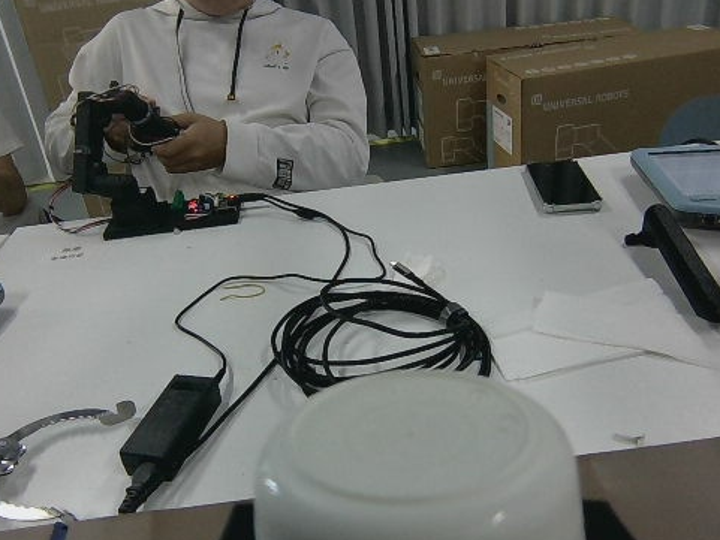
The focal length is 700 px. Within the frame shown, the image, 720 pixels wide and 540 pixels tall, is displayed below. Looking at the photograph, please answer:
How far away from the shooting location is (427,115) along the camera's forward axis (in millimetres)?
2952

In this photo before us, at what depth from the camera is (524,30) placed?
3.035 m

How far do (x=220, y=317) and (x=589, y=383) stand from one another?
41.4cm

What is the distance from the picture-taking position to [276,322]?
2.595 ft

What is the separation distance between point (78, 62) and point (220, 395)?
97.4 centimetres

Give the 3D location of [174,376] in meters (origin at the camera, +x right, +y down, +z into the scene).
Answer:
(-0.179, 0.103, 0.673)

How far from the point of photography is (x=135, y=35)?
1.324 meters

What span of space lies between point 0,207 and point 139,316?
2.448 ft

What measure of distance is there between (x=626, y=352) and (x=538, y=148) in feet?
6.547

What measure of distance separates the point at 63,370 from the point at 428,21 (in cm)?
276.6

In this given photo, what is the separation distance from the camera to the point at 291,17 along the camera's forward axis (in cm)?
135.4

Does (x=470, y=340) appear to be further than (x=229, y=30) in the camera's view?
No

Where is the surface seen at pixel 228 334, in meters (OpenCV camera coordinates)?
(-0.147, 0.072, 0.779)

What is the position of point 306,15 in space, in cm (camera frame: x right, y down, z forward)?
(-10.5, -49.8, 137.4)

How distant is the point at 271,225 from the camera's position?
1.013 meters

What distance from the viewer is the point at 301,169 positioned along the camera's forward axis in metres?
1.272

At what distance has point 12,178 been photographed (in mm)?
1409

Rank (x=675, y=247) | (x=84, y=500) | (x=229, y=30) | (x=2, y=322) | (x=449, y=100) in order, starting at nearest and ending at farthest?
(x=84, y=500), (x=675, y=247), (x=2, y=322), (x=229, y=30), (x=449, y=100)

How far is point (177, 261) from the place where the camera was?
946 millimetres

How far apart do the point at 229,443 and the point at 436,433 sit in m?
0.537

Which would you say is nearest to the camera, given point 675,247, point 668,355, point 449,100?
point 668,355

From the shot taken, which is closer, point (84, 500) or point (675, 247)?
point (84, 500)

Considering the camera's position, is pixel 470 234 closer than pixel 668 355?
No
